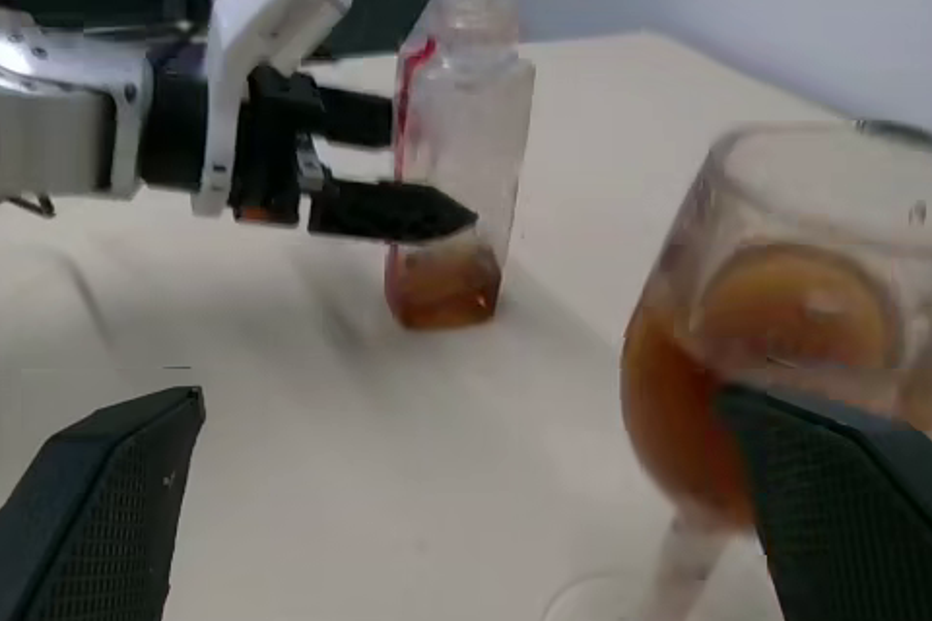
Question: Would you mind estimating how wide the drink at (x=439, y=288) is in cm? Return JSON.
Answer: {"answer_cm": 5.7}

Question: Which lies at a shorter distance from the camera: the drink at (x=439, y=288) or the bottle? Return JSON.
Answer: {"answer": "bottle"}

